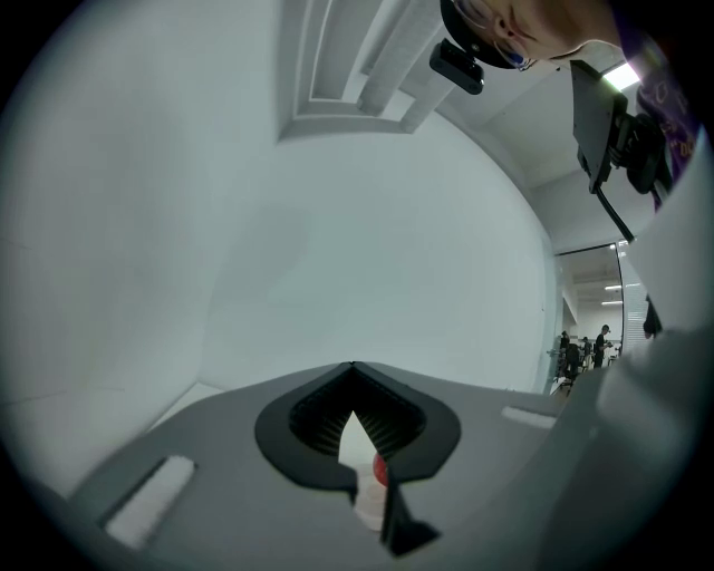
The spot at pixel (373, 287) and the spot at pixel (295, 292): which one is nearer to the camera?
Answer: spot at pixel (295, 292)
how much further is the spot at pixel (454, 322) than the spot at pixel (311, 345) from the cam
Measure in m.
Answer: 0.186
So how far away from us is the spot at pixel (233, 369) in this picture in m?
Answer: 0.379
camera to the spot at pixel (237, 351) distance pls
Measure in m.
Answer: 0.389
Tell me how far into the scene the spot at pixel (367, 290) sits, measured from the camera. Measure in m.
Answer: 0.527
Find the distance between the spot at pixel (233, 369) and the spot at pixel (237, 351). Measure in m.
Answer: 0.055
